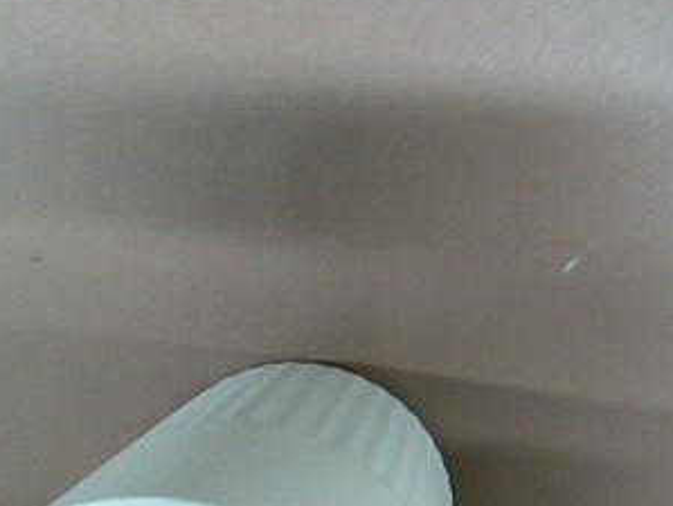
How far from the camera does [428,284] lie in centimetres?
21.4

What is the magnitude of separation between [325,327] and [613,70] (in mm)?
93

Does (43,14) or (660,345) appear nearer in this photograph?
(660,345)

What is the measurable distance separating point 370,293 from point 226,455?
77 mm

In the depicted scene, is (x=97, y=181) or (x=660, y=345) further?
(x=97, y=181)

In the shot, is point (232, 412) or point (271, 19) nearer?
point (232, 412)

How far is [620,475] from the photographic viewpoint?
0.687ft

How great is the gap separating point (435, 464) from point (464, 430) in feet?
0.040

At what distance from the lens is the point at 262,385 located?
20.5 centimetres

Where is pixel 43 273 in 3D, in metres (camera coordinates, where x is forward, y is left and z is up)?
(0.239, 0.074, -0.006)

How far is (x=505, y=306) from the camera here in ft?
0.690

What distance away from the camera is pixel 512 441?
8.48 inches

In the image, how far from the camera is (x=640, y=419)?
8.10 inches

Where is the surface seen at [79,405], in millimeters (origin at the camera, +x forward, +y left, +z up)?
(243, 67, -41)

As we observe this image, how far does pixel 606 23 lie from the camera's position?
19.4cm

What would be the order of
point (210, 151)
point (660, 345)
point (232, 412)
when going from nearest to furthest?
1. point (232, 412)
2. point (660, 345)
3. point (210, 151)

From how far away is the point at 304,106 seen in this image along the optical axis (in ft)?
0.705

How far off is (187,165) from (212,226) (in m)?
0.016

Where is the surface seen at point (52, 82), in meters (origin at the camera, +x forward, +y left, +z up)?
(0.230, 0.067, 0.041)

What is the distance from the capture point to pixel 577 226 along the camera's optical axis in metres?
0.203

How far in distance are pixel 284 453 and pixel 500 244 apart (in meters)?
0.080

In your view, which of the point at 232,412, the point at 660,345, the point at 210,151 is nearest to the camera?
the point at 232,412

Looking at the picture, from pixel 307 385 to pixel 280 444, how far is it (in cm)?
4.3
